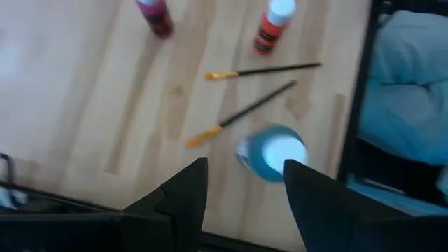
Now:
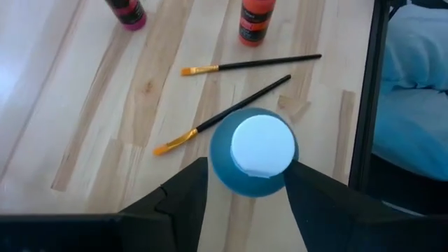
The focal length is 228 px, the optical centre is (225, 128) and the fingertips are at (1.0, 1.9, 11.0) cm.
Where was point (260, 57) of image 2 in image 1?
[271, 64]
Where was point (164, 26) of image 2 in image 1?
[190, 36]
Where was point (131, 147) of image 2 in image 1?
[167, 140]
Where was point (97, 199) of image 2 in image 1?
[143, 181]
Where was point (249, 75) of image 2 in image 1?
[262, 80]
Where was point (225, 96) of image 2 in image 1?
[242, 98]
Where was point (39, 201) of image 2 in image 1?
[96, 182]
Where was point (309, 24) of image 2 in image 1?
[312, 35]
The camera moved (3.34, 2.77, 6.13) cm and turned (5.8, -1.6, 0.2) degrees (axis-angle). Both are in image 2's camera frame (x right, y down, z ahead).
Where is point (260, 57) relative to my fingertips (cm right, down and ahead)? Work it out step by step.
In image 1: (271, 64)
Lens distortion: small
With the camera's turn undone = (271, 64) rotated by (-5.8, 1.6, -0.2) degrees = (276, 88)
Shift in y = 88 - 57 = 31 px
Pixels from centre = 88 - 128 = -40 px
Depth = (focal length · move down - pixels from centre · move ahead) / shift = (228 · 2.77 - (-40) · 6.13) / 31 = (631.56 - (-245.2)) / 31 = 876.76 / 31 = 28.3 cm
Right of the camera = (x - centre x) · depth / focal length = (260 - 225) · 28.3 / 228 = 4.3 cm
Down from the camera = (y - centre y) · depth / focal length = (57 - 128) · 28.3 / 228 = -8.8 cm
From the fingertips = (right, down, depth) - fingertips = (4.3, -8.8, 28.3) - (1.0, 1.9, 11.0) = (3.3, -10.7, 17.3) cm
If I closed now, would that point be between the fingertips? no
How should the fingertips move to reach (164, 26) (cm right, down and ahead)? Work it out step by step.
In image 1: (190, 36)
Lens distortion: small
With the camera's turn undone = (190, 36) rotated by (-5.8, 1.6, -0.2) degrees = (197, 62)
Shift in y = 62 - 26 = 36 px
Pixels from centre = 62 - 128 = -66 px
Depth = (focal length · move down - pixels from centre · move ahead) / shift = (228 · 2.77 - (-66) · 6.13) / 36 = (631.56 - (-404.58)) / 36 = 1036.14 / 36 = 28.8 cm
Right of the camera ≈ -7.8 cm
Down from the camera ≈ -13.1 cm
From the fingertips = (right, down, depth) - fingertips = (-7.8, -13.1, 28.8) - (1.0, 1.9, 11.0) = (-8.8, -15.0, 17.8) cm
If I closed now, would that point be between the fingertips? no
